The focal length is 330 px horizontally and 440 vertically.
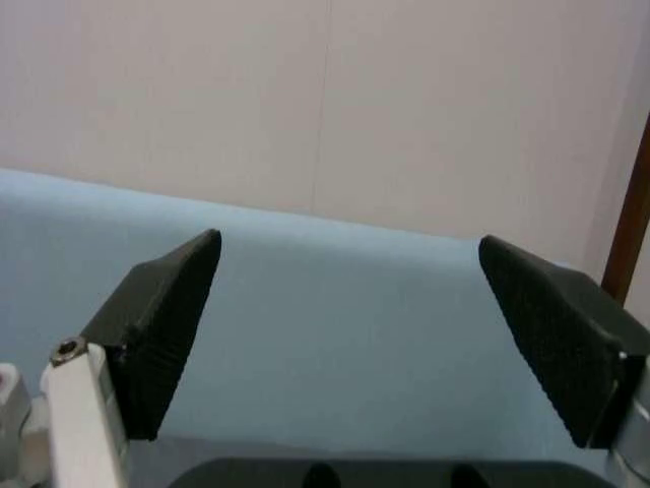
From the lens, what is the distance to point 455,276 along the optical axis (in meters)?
0.71

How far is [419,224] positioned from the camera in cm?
80.9

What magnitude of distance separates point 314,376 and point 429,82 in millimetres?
554

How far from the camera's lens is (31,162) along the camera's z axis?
712mm

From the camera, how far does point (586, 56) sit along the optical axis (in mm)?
740

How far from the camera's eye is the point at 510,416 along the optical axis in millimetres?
782

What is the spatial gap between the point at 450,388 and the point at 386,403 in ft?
0.49

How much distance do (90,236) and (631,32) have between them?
3.964 ft

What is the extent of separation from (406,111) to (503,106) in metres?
0.23

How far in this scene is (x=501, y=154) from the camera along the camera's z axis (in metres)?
0.78

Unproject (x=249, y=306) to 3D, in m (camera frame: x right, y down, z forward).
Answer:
(-0.152, 0.094, 0.687)

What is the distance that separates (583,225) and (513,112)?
0.29m

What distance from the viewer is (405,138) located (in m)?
0.76

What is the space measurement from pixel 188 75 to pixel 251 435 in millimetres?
608

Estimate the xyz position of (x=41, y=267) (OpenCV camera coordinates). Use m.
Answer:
(-0.568, 0.033, 0.659)

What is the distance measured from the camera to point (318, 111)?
2.416 feet

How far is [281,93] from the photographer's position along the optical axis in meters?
0.72

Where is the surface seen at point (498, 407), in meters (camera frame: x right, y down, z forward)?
(0.416, 0.285, 0.774)
